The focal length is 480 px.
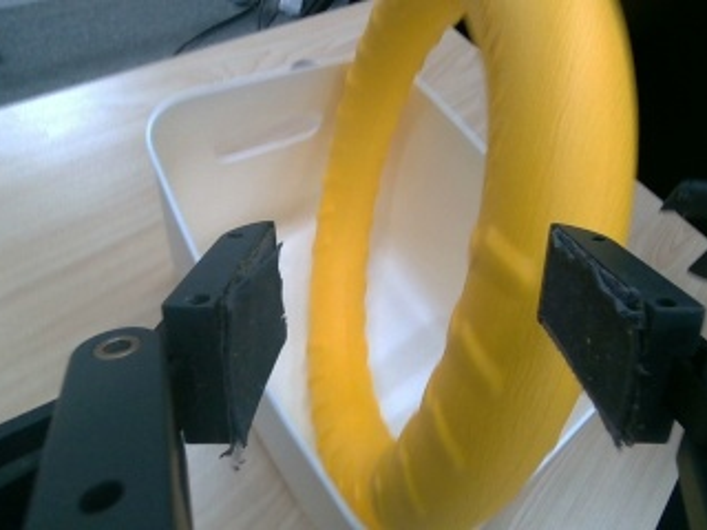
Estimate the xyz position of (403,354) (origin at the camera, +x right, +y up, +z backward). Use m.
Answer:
(0.040, -0.070, -0.376)

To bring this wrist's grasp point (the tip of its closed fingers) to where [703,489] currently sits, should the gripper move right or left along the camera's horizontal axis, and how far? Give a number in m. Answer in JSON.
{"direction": "right", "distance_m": 0.036}

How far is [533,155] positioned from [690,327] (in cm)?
10.4

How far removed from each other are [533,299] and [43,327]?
12.60 inches

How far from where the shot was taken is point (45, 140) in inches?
16.13

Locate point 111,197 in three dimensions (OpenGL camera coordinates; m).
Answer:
(-0.193, 0.054, -0.395)

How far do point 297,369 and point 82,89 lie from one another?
0.326 meters

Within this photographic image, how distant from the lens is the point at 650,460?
1.246ft

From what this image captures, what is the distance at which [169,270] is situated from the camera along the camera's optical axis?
1.220 ft

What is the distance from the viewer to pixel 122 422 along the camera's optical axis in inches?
2.35

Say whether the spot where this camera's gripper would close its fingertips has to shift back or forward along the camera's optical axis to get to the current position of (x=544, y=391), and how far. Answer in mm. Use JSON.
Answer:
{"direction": "forward", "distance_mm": 52}

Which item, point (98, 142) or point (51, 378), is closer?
point (51, 378)

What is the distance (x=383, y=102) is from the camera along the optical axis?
1.016 ft

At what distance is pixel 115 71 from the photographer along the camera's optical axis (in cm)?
135.3

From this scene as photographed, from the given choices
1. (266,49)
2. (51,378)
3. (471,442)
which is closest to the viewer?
(471,442)

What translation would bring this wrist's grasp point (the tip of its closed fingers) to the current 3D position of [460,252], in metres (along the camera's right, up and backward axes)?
(0.070, 0.005, -0.252)

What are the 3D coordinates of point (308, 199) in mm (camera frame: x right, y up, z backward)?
(-38, 55, -412)

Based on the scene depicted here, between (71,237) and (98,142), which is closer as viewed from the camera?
(71,237)

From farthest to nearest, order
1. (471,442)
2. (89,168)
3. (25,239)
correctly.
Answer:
(89,168)
(25,239)
(471,442)

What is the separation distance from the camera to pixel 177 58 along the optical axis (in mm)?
497

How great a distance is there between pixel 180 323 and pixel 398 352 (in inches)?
12.27

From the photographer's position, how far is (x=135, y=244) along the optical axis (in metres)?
0.378

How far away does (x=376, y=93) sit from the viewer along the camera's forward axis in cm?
30.5

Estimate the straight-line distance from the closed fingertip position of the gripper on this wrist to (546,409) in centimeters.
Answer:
9.5

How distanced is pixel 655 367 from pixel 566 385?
0.093m

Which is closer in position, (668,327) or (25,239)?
(668,327)

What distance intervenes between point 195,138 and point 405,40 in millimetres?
135
